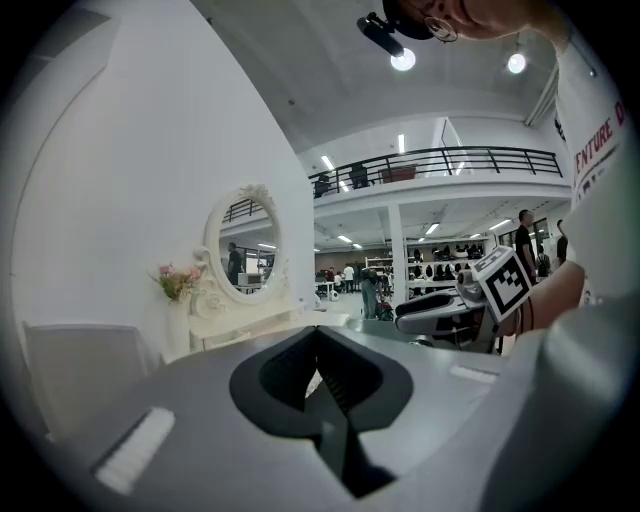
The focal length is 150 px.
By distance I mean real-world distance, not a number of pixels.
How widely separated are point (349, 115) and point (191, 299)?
469.4cm

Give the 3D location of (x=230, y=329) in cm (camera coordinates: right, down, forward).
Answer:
(-34.7, 30.5, 52.2)

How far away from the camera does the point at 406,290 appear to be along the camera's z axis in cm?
260.6

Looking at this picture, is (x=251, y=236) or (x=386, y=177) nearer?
(x=251, y=236)

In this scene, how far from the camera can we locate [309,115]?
3100 mm

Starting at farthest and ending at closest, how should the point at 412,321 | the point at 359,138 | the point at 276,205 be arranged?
1. the point at 359,138
2. the point at 276,205
3. the point at 412,321

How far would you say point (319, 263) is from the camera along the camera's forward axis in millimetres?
6653

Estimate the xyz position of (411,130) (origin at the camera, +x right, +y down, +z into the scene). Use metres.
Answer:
(2.615, -3.418, 3.072)

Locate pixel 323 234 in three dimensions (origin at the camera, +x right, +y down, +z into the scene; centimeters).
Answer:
(22.7, -67.0, 517.3)

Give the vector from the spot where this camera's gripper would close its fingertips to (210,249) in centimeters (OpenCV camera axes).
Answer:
(-47.6, -7.2, 47.5)

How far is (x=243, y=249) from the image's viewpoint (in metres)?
0.810

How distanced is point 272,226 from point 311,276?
63.3 cm

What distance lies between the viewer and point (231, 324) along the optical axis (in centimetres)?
57.6

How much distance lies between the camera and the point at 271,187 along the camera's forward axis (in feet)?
3.320

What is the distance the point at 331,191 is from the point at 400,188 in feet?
5.640

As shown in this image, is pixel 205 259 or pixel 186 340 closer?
pixel 186 340

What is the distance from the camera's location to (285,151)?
3.991 feet

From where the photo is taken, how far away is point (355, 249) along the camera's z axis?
20.384ft

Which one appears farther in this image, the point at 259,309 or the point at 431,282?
the point at 431,282

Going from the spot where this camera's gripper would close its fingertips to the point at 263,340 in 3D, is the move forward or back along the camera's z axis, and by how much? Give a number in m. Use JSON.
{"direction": "back", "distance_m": 0.033}

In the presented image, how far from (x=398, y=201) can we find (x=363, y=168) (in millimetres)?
1371

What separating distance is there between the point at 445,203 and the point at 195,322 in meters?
4.140

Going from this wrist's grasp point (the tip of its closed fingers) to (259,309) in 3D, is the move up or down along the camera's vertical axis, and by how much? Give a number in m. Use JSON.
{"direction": "down", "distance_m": 0.271}

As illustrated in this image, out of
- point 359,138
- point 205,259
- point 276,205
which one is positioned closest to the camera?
point 205,259

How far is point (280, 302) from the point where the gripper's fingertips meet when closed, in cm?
95.0

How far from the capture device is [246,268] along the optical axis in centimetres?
81.9

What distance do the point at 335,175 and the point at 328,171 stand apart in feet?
0.799
